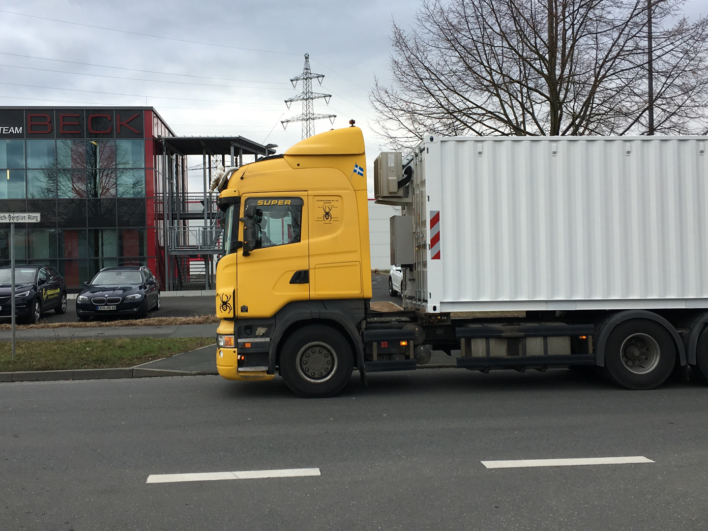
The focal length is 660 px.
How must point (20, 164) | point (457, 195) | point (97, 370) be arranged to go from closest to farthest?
point (457, 195), point (97, 370), point (20, 164)

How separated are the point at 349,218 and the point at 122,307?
12.5m

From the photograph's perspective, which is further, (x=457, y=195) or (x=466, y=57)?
(x=466, y=57)

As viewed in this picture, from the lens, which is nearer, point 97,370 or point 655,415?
point 655,415

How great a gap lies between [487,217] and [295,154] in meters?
2.53

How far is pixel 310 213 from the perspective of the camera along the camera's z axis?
316 inches

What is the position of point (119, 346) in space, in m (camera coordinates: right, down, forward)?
(-4.51, 1.57, 12.67)

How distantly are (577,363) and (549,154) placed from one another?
2669mm

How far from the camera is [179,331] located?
1564cm

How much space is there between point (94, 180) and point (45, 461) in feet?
89.8

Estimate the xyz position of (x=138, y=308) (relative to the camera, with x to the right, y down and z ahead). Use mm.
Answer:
(-6156, 1232, 18830)

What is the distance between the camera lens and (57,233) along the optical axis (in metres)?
30.4

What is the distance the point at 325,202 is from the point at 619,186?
3.75m

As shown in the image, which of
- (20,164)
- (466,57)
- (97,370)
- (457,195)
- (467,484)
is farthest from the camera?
(20,164)

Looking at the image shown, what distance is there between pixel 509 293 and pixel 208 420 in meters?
3.97

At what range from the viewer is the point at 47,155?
30364 millimetres

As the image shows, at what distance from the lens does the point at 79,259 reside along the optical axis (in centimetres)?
3056

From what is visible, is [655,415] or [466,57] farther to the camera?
[466,57]

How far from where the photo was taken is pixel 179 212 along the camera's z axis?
3272cm

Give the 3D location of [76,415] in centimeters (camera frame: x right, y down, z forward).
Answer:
(-314, 170, 745)

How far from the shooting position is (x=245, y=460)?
5.47 m

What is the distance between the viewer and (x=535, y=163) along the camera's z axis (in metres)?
8.35

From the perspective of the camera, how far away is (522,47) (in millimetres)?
16188
